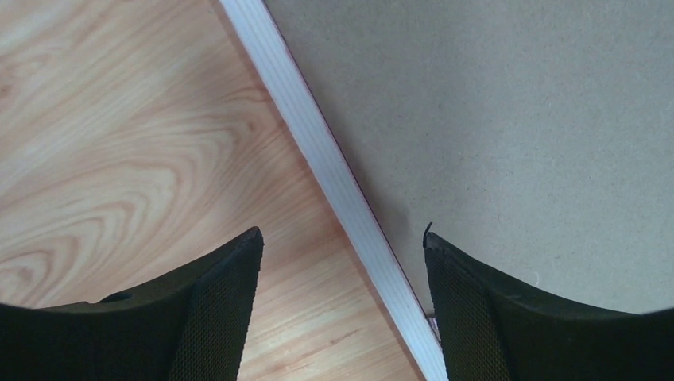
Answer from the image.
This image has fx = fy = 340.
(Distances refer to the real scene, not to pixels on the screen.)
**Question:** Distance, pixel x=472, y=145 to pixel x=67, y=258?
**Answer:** 21.3 cm

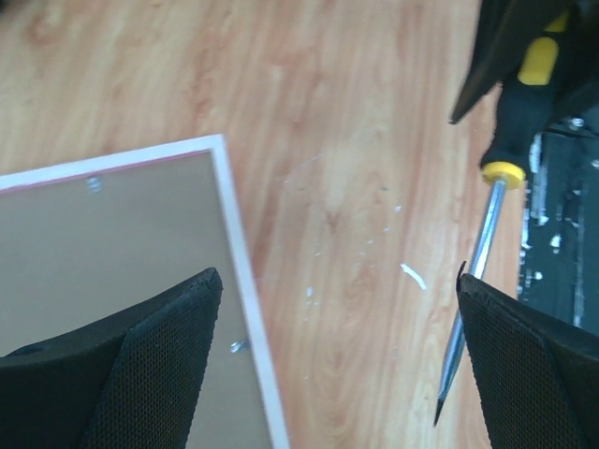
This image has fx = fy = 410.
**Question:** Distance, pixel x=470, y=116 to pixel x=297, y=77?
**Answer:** 20.0 cm

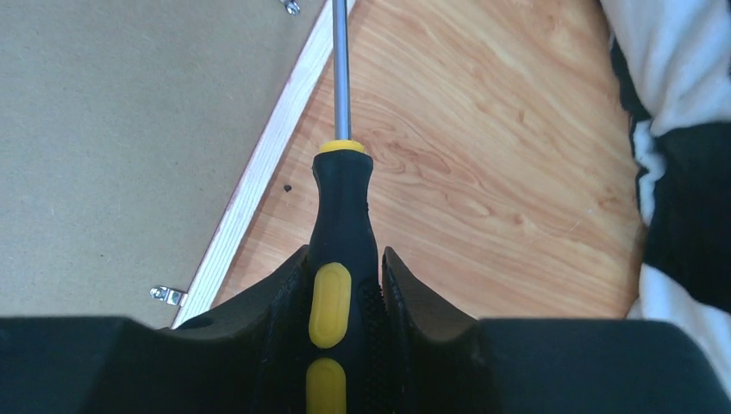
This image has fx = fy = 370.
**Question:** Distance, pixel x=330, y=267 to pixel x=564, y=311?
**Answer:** 31.7 cm

